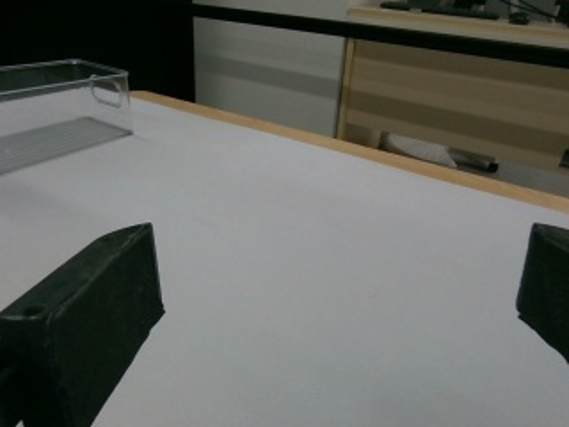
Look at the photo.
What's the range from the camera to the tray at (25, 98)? Looks like 37cm.
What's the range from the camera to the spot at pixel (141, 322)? Looks like 9cm.
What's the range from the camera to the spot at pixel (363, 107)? Looks like 152cm.
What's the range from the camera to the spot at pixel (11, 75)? Looks like 43cm.
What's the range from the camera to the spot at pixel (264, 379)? Looks like 20cm.
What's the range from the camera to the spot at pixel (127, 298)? Looks like 8cm.
